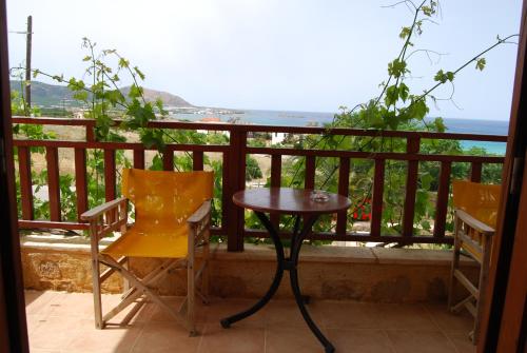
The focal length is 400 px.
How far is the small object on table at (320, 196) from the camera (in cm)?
253.3
